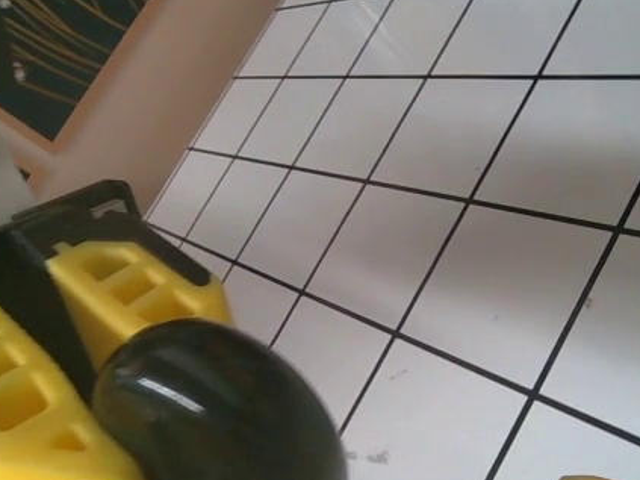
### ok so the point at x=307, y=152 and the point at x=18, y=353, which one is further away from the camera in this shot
the point at x=307, y=152

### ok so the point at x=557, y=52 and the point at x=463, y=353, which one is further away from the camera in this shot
the point at x=557, y=52

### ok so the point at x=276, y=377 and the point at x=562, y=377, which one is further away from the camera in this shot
the point at x=562, y=377

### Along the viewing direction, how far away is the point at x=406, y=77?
0.510 meters

